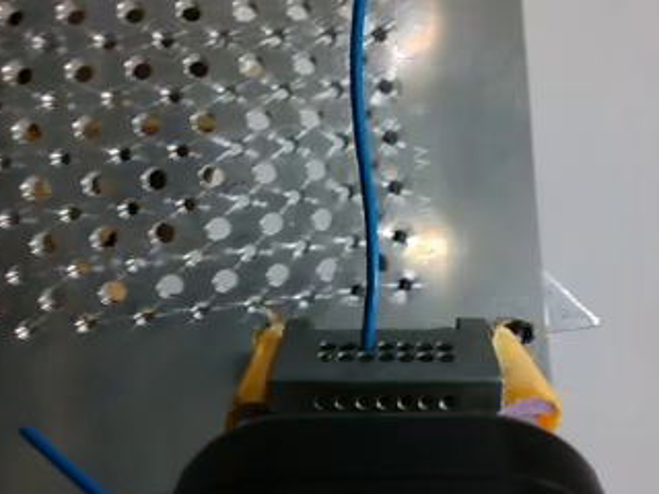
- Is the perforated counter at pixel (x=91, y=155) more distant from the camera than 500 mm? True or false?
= False.
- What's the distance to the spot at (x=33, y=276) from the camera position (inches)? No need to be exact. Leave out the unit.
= 9
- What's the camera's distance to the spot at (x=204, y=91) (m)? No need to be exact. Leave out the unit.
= 0.24
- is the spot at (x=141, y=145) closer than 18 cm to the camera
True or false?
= False.
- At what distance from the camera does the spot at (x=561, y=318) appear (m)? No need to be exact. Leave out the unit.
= 0.28
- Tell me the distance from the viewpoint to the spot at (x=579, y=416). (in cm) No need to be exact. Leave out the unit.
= 29
